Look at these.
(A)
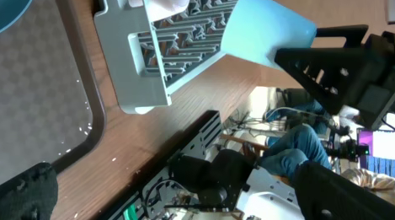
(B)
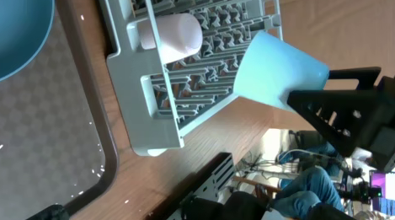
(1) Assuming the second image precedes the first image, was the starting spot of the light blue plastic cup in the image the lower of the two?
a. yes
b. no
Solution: a
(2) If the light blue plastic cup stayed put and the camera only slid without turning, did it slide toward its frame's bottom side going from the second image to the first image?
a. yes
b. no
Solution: a
